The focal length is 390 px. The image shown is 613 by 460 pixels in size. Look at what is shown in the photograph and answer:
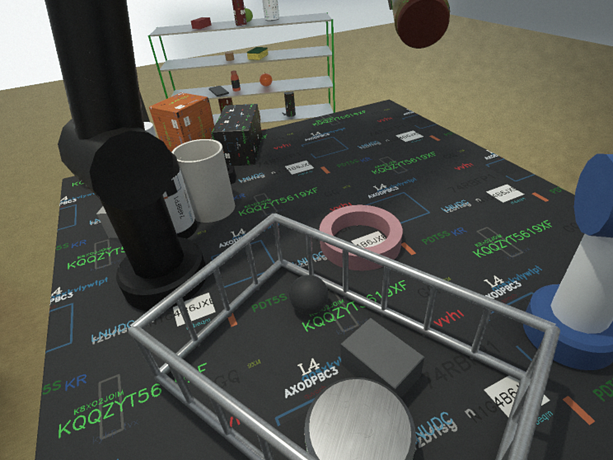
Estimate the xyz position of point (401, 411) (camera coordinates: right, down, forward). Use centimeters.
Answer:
(7.4, 14.2, 30.1)

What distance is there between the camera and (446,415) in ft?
1.083

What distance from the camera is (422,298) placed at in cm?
43.4

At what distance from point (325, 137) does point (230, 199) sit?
28.7 cm

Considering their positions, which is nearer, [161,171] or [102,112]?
[102,112]

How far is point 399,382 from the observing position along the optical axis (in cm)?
32.2

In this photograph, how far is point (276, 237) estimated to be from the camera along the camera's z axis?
45.8 centimetres

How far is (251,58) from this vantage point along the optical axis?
6.347 ft

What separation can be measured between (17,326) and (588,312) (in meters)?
1.823

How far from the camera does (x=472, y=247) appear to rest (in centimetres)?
49.3

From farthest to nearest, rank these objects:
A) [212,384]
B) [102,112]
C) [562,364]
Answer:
[562,364] > [102,112] > [212,384]

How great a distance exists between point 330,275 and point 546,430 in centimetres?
25.4

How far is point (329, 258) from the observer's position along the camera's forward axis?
48.9 cm

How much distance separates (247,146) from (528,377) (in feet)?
1.754

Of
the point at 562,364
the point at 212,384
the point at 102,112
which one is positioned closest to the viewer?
the point at 212,384

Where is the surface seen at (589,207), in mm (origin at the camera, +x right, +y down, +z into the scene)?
(217, -17, 292)

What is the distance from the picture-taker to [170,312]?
1.452 feet

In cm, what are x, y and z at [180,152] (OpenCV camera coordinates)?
(-18.1, -11.1, 55.8)

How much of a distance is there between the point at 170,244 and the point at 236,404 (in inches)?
8.63

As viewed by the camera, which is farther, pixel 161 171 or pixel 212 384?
pixel 161 171

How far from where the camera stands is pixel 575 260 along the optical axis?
1.077 feet

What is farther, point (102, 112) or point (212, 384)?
point (102, 112)

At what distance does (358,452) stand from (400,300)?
18.6 cm
